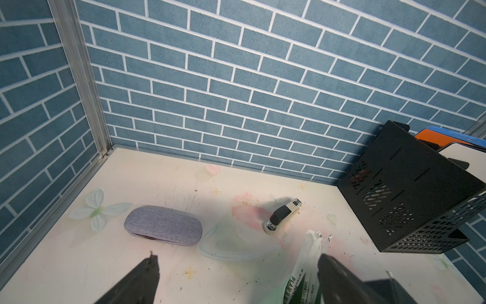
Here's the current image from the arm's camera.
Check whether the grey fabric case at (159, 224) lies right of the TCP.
Nope
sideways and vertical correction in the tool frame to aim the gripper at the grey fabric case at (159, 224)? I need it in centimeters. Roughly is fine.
17 cm left, 18 cm down
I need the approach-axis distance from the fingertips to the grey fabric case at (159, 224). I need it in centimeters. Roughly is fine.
~21 cm
